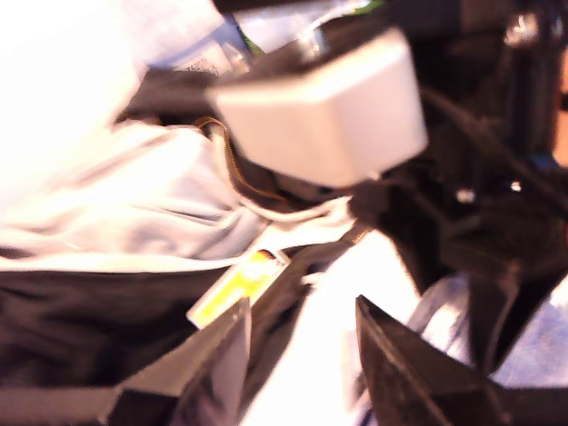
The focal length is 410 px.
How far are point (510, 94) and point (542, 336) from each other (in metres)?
0.201

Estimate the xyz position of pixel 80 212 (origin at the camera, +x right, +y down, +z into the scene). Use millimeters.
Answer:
(-184, -1, 375)

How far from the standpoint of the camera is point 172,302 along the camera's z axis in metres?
0.371

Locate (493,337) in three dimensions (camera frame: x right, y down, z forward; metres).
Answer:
(0.081, 0.048, 0.159)

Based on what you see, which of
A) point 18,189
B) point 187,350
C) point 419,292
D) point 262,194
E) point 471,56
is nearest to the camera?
point 187,350

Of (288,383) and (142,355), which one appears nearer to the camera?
(288,383)

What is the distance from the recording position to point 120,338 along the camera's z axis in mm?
362

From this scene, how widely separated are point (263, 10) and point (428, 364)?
125mm

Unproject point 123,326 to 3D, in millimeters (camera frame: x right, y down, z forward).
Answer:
(-139, 98, 357)

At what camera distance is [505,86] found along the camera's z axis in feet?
0.406

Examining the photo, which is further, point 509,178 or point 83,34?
point 83,34

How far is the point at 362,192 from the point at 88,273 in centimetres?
26.0

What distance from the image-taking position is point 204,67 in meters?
0.518

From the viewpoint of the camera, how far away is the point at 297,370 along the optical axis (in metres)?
0.321

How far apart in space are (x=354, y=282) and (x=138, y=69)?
42.2 cm

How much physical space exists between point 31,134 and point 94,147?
3.87 inches

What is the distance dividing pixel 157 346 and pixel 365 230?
0.221 meters

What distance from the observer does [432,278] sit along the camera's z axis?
180 millimetres

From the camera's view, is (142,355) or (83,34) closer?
(142,355)

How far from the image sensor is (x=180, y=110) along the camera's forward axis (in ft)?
1.512

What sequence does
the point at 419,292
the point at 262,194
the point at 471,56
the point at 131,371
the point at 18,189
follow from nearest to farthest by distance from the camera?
1. the point at 471,56
2. the point at 419,292
3. the point at 131,371
4. the point at 262,194
5. the point at 18,189

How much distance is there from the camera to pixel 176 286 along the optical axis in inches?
14.73

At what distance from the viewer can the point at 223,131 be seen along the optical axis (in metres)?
0.433
